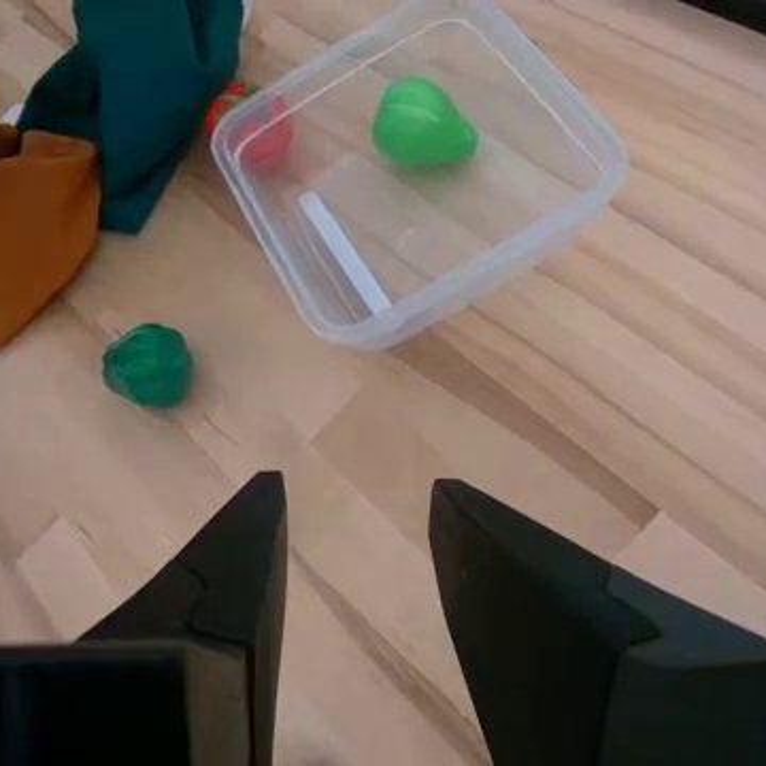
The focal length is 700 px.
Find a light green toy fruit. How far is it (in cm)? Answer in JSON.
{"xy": [424, 128], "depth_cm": 38.8}
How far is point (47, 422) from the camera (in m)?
0.455
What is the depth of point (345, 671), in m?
0.346
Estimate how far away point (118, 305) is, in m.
0.469
